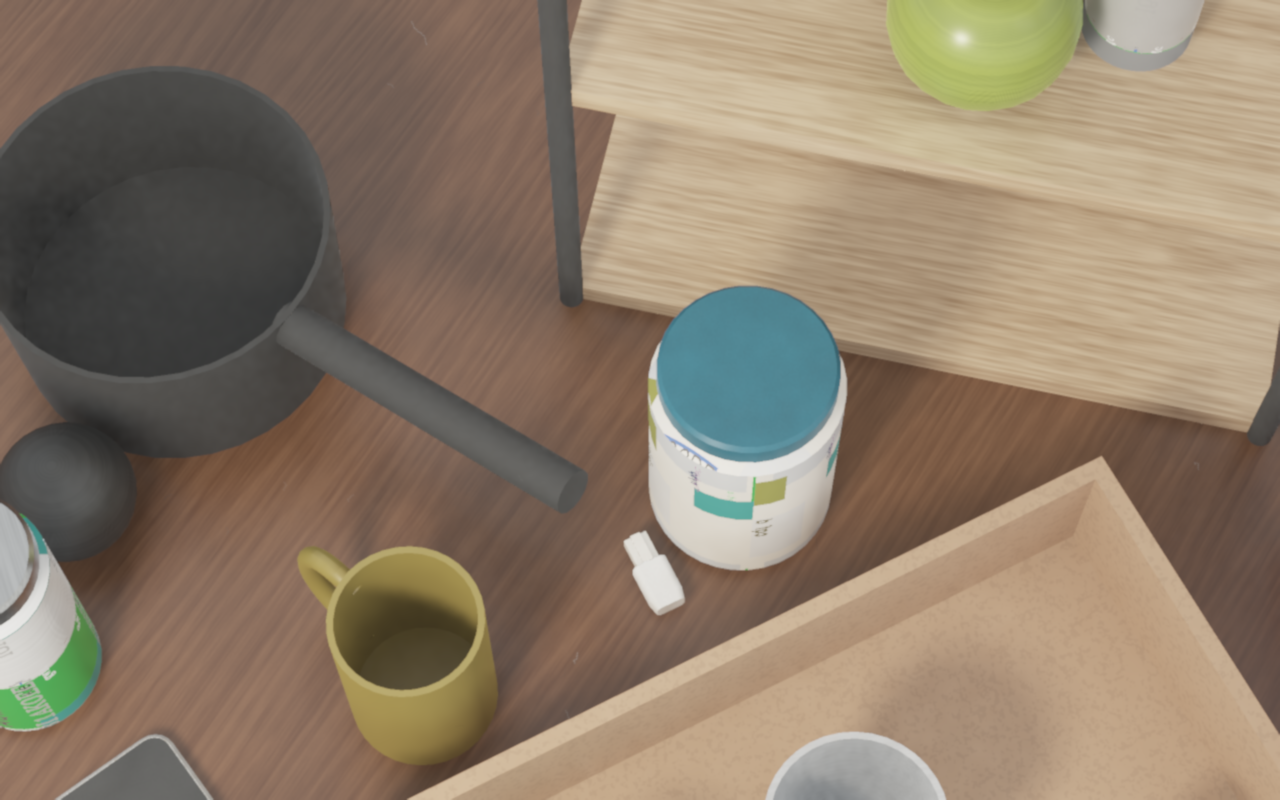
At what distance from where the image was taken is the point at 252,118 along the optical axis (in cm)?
131.8

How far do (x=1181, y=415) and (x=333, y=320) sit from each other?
421mm

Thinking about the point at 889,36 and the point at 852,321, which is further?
the point at 852,321

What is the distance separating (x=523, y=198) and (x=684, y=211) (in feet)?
0.279

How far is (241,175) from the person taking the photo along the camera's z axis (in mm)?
1379

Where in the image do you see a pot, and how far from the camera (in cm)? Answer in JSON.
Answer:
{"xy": [195, 269], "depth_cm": 135.7}

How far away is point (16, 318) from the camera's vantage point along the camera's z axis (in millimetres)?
1326

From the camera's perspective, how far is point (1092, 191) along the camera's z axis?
1.144m

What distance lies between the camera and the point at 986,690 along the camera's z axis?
4.149 feet

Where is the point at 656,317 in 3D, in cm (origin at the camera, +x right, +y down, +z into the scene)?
(0.8, -4.2, 134.9)

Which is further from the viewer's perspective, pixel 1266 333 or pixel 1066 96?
pixel 1266 333

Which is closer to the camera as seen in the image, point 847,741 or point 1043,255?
point 847,741

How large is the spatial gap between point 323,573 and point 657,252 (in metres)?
0.261

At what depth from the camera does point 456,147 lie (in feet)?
4.560

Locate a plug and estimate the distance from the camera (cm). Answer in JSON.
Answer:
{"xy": [654, 574], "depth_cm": 128.0}

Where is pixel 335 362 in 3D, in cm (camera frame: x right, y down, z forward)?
(-14.0, -1.7, 123.2)

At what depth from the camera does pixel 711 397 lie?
46.19 inches

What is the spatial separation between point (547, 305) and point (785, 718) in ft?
0.810

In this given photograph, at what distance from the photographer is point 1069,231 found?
1353mm
